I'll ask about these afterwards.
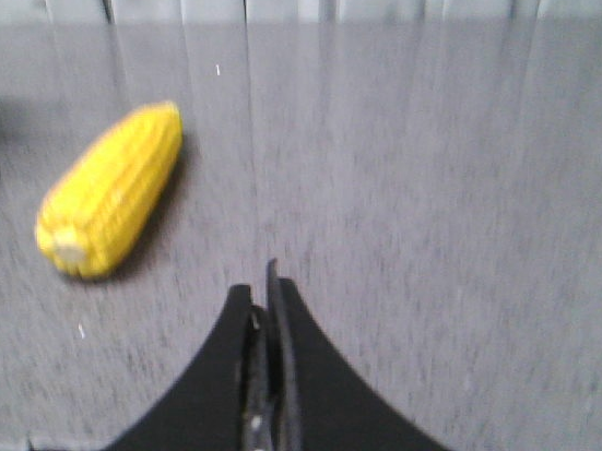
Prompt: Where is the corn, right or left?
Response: Left.

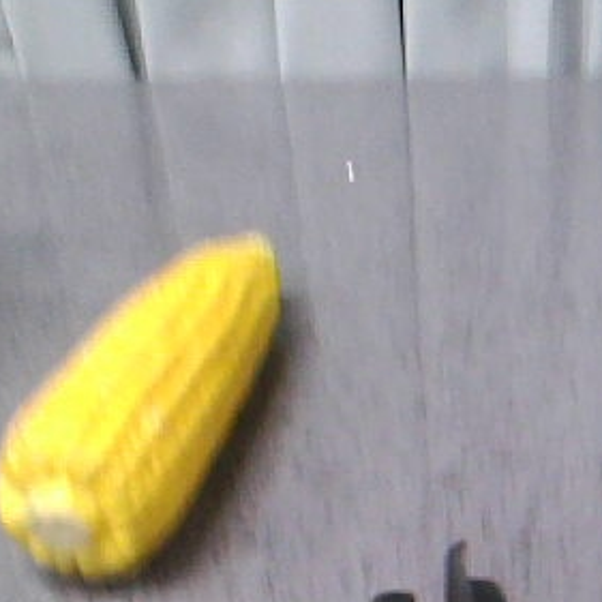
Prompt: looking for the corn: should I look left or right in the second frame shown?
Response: Left.

